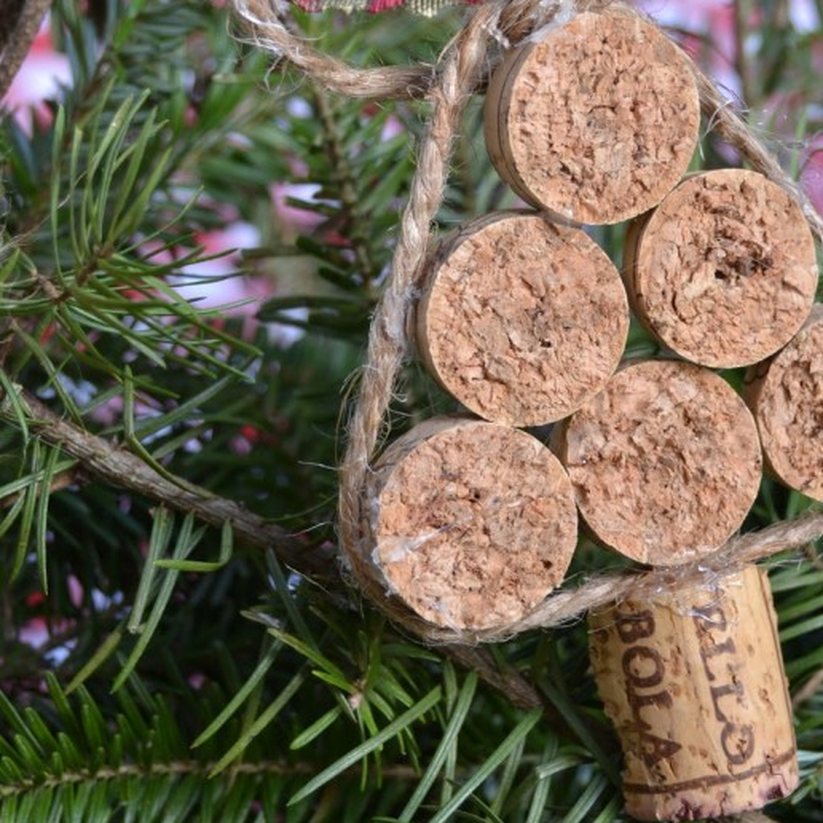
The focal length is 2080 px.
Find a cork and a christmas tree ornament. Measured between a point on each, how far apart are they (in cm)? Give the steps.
Cork: at (697, 697), depth ≈ 25.1 cm
Christmas tree ornament: at (565, 342), depth ≈ 24.0 cm
Offset across the image ≈ 4.6 cm
Depth offset = 25.1 - 24.0 = 1.1 cm
Total distance = √(offset across the image² + depth offset²) = √(4.6² + 1.1²) = 4.7 cm
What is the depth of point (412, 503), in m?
0.235
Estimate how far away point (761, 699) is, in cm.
25.4
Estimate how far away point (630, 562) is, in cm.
25.0
